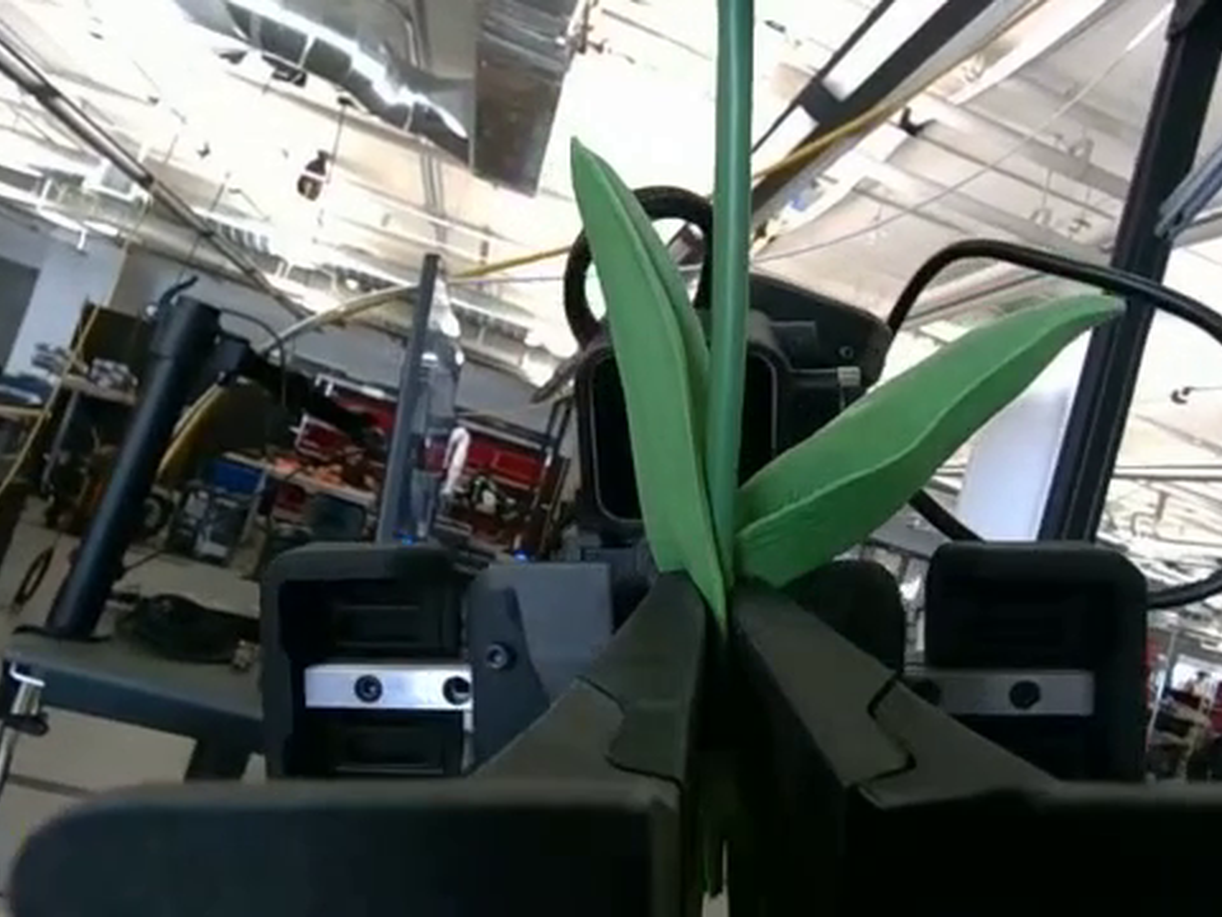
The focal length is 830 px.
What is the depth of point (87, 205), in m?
4.853
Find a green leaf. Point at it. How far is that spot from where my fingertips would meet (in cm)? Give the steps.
Where the fingertips would meet: at (715, 611), depth ≈ 11.0 cm
Green leaf: at (838, 485), depth ≈ 10.6 cm
Forward = object depth - fingertip depth = 10.6 - 11.0 = -0.4 cm
Right of the fingertips ≈ 1.5 cm
Down from the fingertips ≈ -1.7 cm
Straight-line distance = sqrt(forward^2 + right^2 + down^2) = sqrt((-0.4)^2 + 1.5^2 + (-1.7)^2) = 2.3 cm
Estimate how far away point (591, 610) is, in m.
0.163
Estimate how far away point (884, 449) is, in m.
0.108
